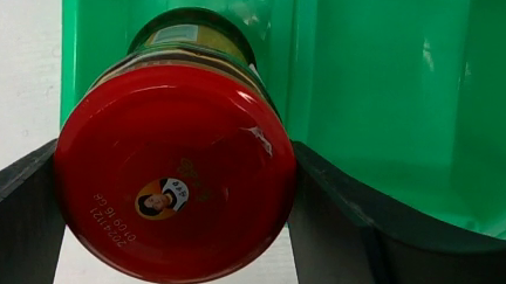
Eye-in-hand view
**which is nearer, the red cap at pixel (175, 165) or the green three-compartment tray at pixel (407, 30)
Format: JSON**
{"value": "red cap"}

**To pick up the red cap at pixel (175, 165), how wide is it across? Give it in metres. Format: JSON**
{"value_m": 0.063}

